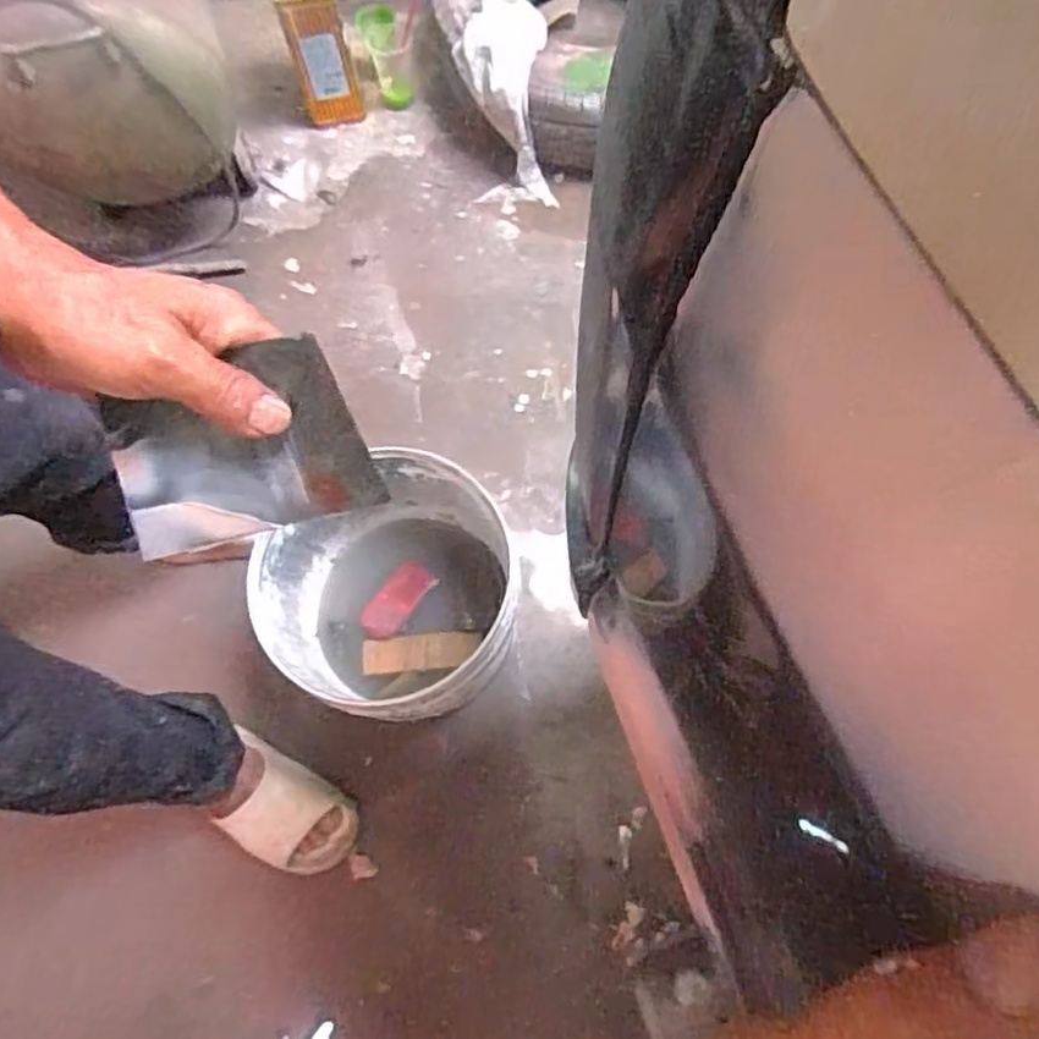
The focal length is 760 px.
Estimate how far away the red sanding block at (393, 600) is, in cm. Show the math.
Edges: (422, 564), (369, 638)
Real size ≈ 12.2 cm
Apparent size = √((422 - 369)² + (638 - 564)²) = 91 px
Depth = focal length × real size / apparent size = 760 × 12.2 / 91 = 101.9 cm
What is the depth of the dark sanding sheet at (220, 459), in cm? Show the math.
Edges: (121, 489), (353, 417)
Real size ≈ 11.5 cm
Apparent size = √((353 - 121)² + (489 - 417)²) = 243 px
Depth = focal length × real size / apparent size = 760 × 11.5 / 243 = 36.0 cm
